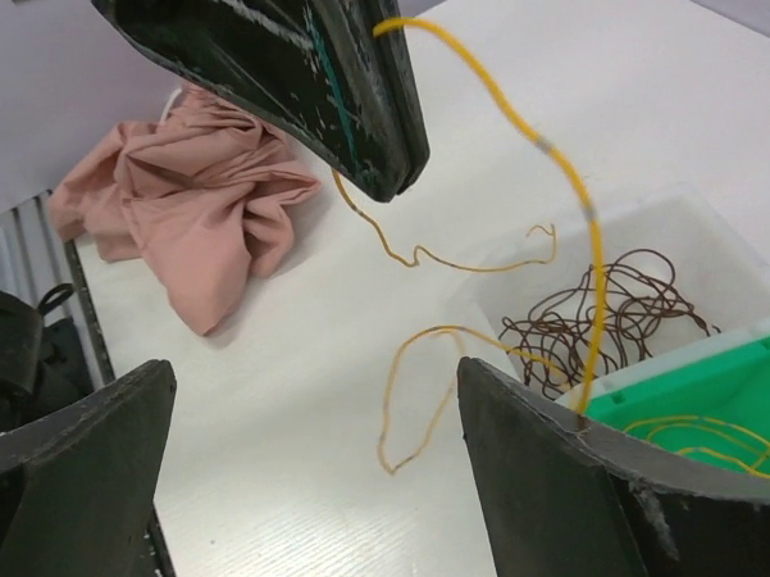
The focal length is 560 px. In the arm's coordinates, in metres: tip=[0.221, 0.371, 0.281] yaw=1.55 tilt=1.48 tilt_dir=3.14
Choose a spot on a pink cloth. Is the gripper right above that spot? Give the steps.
Pink cloth: at (178, 194)
Going straight down, the gripper lands at: (404, 553)
Error right in the image ~ -0.193 m
Error up in the image ~ 0.334 m
Image right, in the arm's axes = (cos(yaw), sin(yaw)) = (cos(1.55), sin(1.55)) = (0.021, 1.000)
Image up, in the arm's axes = (-sin(yaw), cos(yaw)) = (-1.000, 0.021)
Move = error right * image right + error up * image up = -0.193 * (0.021, 1.000) + 0.334 * (-1.000, 0.021) = (-0.338, -0.186) m
Target = tip + move = (0.221, 0.371) + (-0.338, -0.186) = (-0.117, 0.185) m
Distance to move = sqrt((-0.338)**2 + (-0.186)**2) = 0.386 m
Lined up (within 0.02 m)? 0.386 >= 0.02, so no
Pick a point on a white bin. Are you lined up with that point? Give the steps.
White bin: at (729, 284)
Going straight down, the gripper lands at: (404, 553)
Error right in the image ~ 0.230 m
Error up in the image ~ 0.143 m
Image right, in the arm's axes = (cos(yaw), sin(yaw)) = (cos(1.55), sin(1.55)) = (0.021, 1.000)
Image up, in the arm's axes = (-sin(yaw), cos(yaw)) = (-1.000, 0.021)
Move = error right * image right + error up * image up = 0.230 * (0.021, 1.000) + 0.143 * (-1.000, 0.021) = (-0.138, 0.233) m
Target = tip + move = (0.221, 0.371) + (-0.138, 0.233) = (0.083, 0.604) m
Distance to move = sqrt((-0.138)**2 + 0.233**2) = 0.271 m
Lined up (within 0.02 m)? 0.271 >= 0.02, so no
